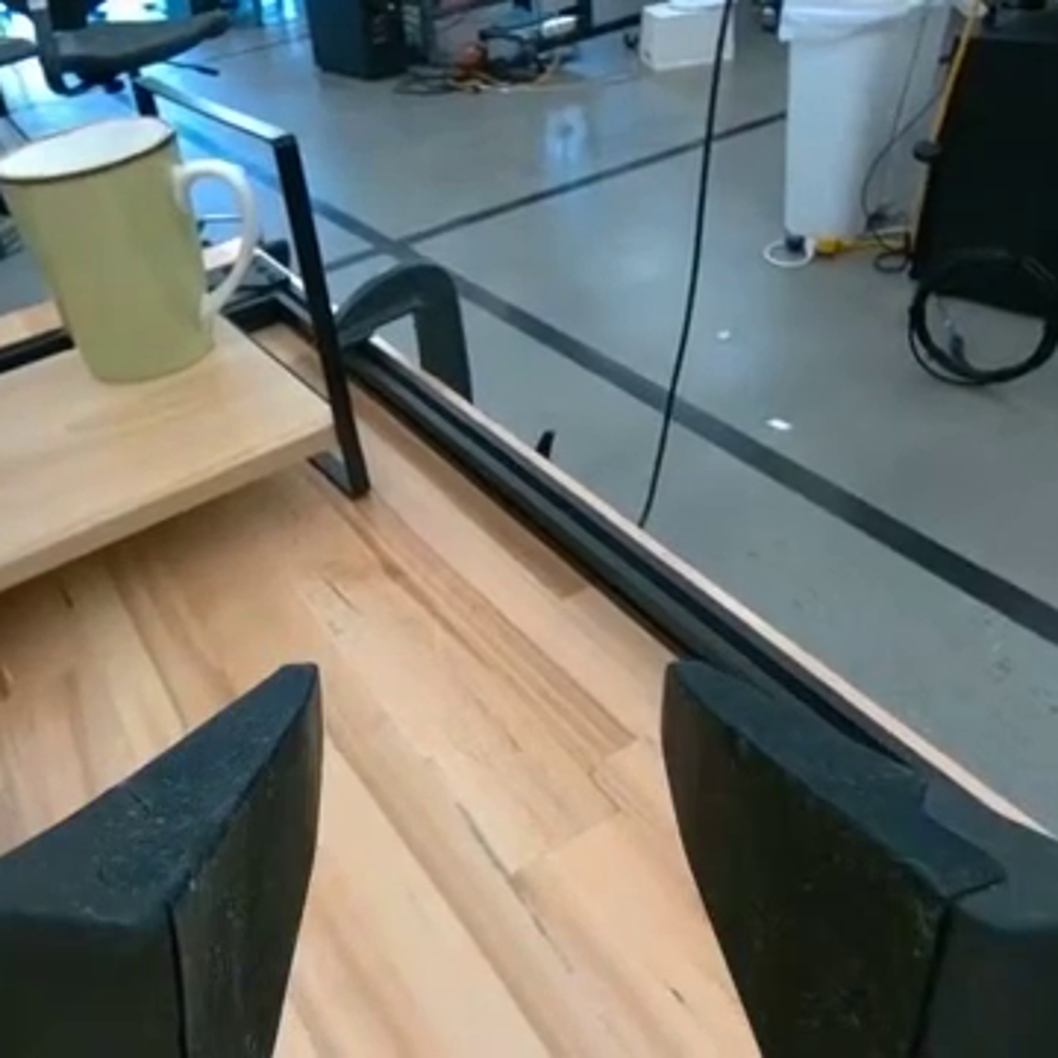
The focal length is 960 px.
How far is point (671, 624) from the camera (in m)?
0.379
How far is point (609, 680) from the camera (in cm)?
37.6
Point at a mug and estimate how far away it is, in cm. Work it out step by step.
Position in the image: (98, 180)
Endpoints: (93, 126), (206, 352)
Apparent size = √((206 − 93)² + (352 − 126)²) = 253 px
Actual size ≈ 12.7 cm
Depth = focal length × actual size / apparent size = 960 × 12.7 / 253 = 48.2 cm
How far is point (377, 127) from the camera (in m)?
3.957
